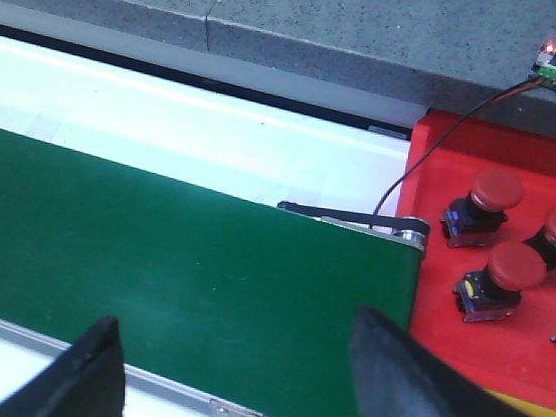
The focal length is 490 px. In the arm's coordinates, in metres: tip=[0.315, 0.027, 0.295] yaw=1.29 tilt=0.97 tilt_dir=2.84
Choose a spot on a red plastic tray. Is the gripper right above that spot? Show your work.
Red plastic tray: at (508, 356)
Going straight down, the gripper lands: below the image
Gap right in the image ≈ 0.215 m
Gap up in the image ≈ 0.090 m
Image right, in the arm's axes = (cos(yaw), sin(yaw)) = (cos(1.29), sin(1.29)) = (0.277, 0.961)
Image up, in the arm's axes = (-sin(yaw), cos(yaw)) = (-0.961, 0.277)
Move = gap right × image right + gap up × image up = 0.215 × (0.277, 0.961) + 0.090 × (-0.961, 0.277) = (-0.027, 0.232) m
Target = tip + move = (0.315, 0.027) + (-0.027, 0.232) = (0.288, 0.259) m
Distance to move = √((-0.027)² + 0.232²) = 0.234 m
Lined up (within 0.02 m)? 0.234 ≥ 0.02, so no
